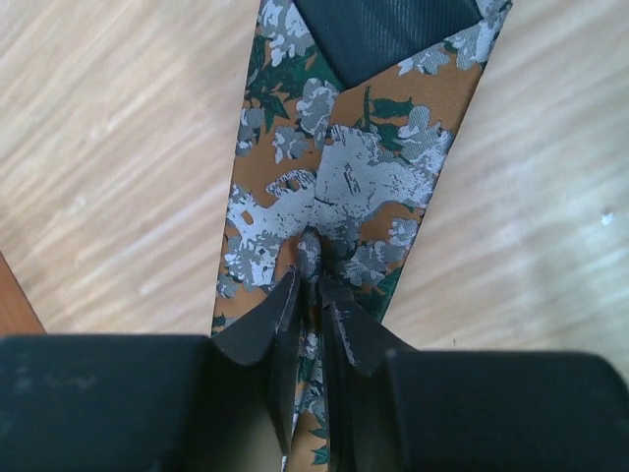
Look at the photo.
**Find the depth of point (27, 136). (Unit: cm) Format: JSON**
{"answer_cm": 17.7}

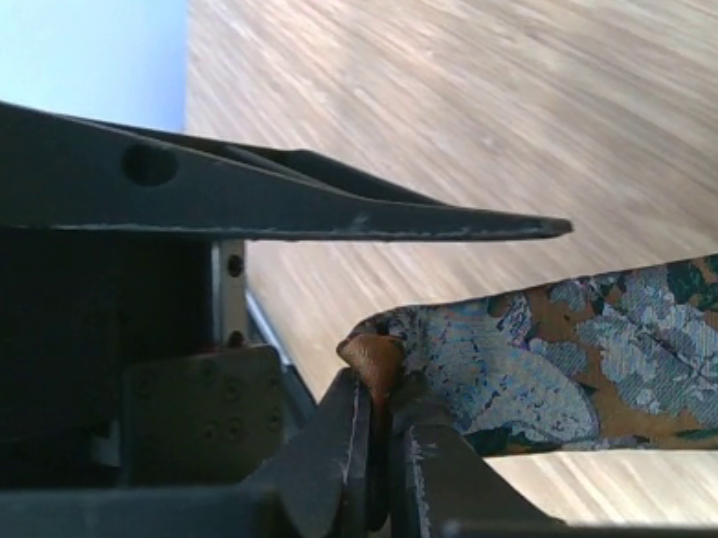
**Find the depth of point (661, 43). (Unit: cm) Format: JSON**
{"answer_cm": 17.3}

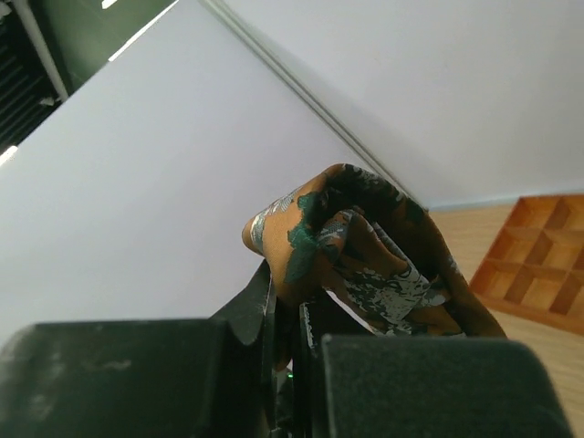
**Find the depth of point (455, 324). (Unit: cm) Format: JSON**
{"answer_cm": 14.9}

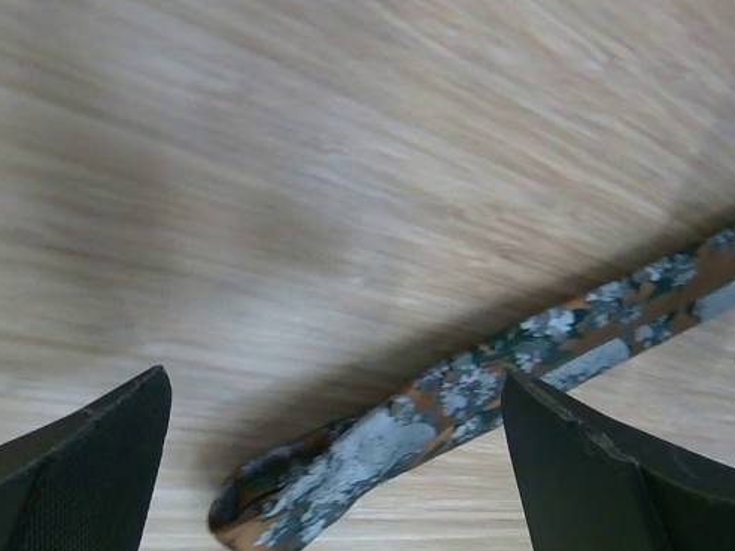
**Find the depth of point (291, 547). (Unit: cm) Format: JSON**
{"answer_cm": 17.6}

